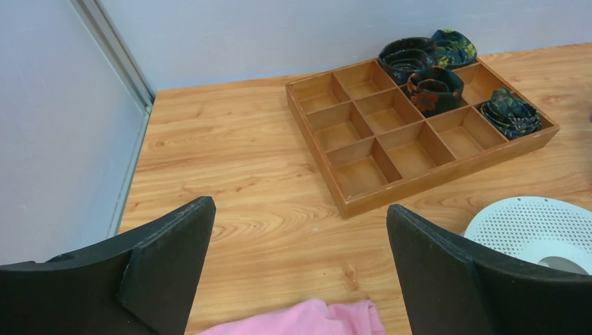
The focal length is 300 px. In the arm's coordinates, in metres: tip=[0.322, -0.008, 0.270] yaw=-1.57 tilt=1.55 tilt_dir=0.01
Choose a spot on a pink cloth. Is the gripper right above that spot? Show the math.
Pink cloth: pixel (311, 319)
Spot straight below the gripper: (318, 315)
Offset right in the image ≈ -0.008 m
Offset up in the image ≈ -0.003 m
Image right, in the arm's axes = (cos(yaw), sin(yaw)) = (cos(-1.57), sin(-1.57)) = (0.001, -1.000)
Image up, in the arm's axes = (-sin(yaw), cos(yaw)) = (1.000, 0.001)
Move = offset right * image right + offset up * image up = -0.008 * (0.001, -1.000) + (-0.003) * (1.000, 0.001) = (-0.003, 0.008) m
New position = tip + move = (0.322, -0.008) + (-0.003, 0.008) = (0.319, 0.000) m
Length of the move = sqrt((-0.003)^2 + 0.008^2) = 0.009 m
Lined up (within 0.02 m)? 0.009 < 0.02, so yes
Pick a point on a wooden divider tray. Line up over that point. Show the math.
Wooden divider tray: pixel (389, 153)
Spot straight below the gripper: (318, 315)
Offset right in the image ≈ 0.106 m
Offset up in the image ≈ 0.220 m
Image right, in the arm's axes = (cos(yaw), sin(yaw)) = (cos(-1.57), sin(-1.57)) = (0.001, -1.000)
Image up, in the arm's axes = (-sin(yaw), cos(yaw)) = (1.000, 0.001)
Move = offset right * image right + offset up * image up = 0.106 * (0.001, -1.000) + 0.220 * (1.000, 0.001) = (0.220, -0.106) m
New position = tip + move = (0.322, -0.008) + (0.220, -0.106) = (0.542, -0.114) m
Length of the move = sqrt(0.220^2 + (-0.106)^2) = 0.244 m
Lined up before the move (within 0.02 m)? 0.244 >= 0.02, so no
